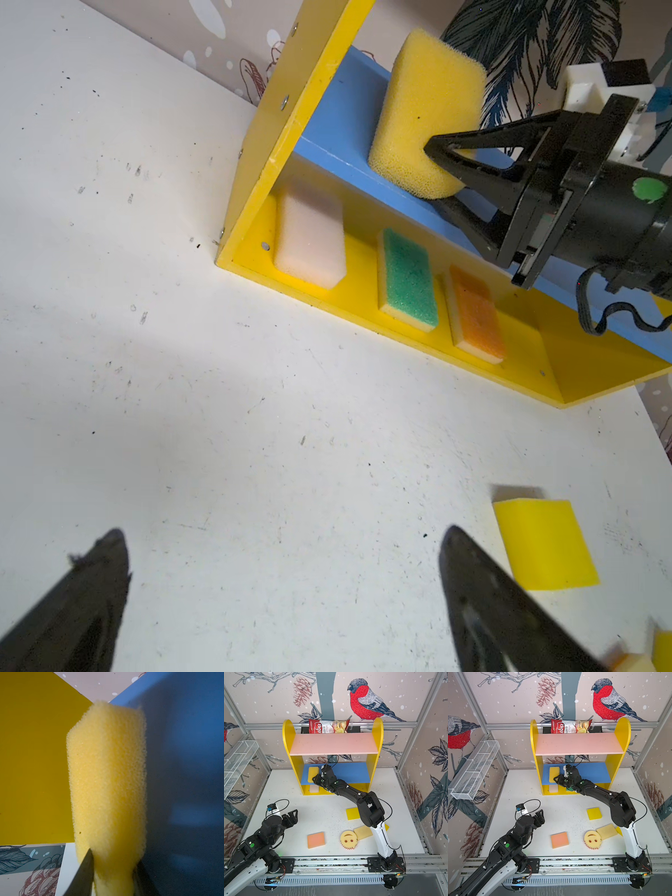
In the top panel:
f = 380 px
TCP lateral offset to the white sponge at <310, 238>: right: 34 mm
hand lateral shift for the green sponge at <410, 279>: right: 154 mm
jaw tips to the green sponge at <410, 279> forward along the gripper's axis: 352 mm
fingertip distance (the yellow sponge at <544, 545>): 374 mm
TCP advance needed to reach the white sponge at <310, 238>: 315 mm
